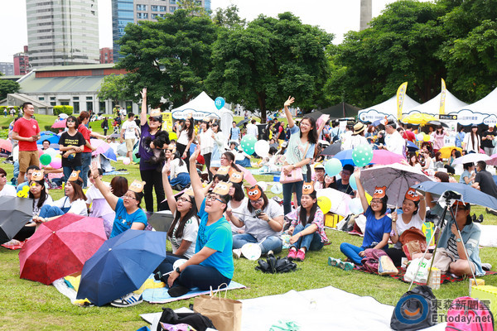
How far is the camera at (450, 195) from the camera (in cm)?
479.7
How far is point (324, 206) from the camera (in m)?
8.113
